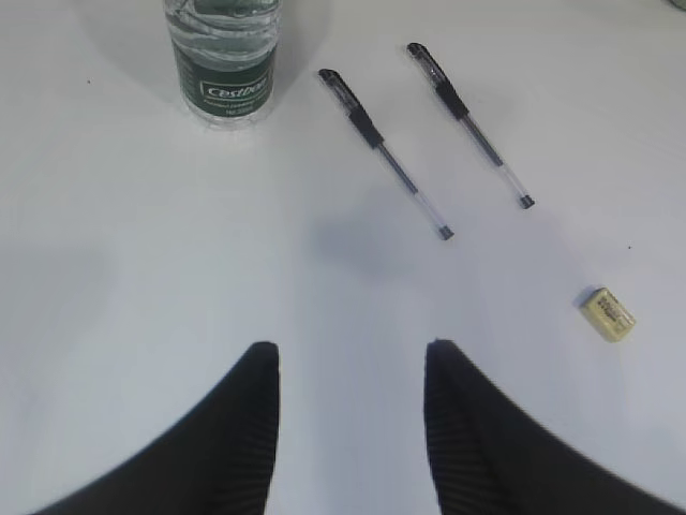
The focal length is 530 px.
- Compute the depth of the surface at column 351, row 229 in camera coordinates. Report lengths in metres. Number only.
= 0.359
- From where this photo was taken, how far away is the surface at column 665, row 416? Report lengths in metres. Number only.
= 0.366
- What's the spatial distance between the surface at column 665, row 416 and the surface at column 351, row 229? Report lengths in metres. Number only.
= 0.252
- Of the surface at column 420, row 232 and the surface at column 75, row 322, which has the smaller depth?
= surface at column 75, row 322
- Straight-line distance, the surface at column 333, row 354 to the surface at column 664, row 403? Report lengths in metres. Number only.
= 0.234
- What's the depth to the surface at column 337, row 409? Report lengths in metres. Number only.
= 0.328
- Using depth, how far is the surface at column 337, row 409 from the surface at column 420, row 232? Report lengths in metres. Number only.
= 0.131
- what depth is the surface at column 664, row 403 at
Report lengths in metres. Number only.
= 0.369
